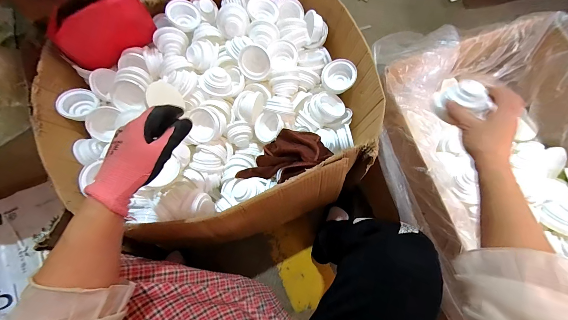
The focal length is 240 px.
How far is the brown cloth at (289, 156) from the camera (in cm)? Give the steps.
Edge pixels: (235, 178), (319, 135)
Physical size ≈ 19.7 cm
Size in pixels = √((319 − 235)² + (178 − 135)²) = 94 px
Distance from the camera = focal length × physical size / size in pixels = 240 × 19.7 / 94 = 50.3 cm
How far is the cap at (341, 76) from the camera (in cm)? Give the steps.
Edge pixels: (320, 76), (357, 76)
Physical size ≈ 8.7 cm
Size in pixels = 357 − 320 = 37 px
Distance from the camera = focal length × physical size / size in pixels = 240 × 8.7 / 37 = 56.4 cm
